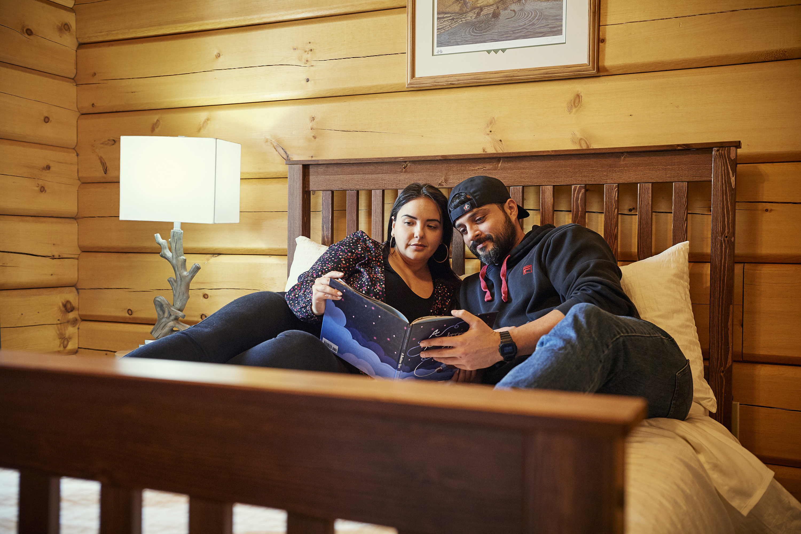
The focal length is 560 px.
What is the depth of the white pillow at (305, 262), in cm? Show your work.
Edges: (325, 245), (284, 291)
Physical size ≈ 19.7 cm
Size in the image = sqrt((325 - 284)^2 + (291 - 245)^2) = 62 px
Depth = focal length * physical size / size in the image = 560 * 19.7 / 62 = 177.9 cm
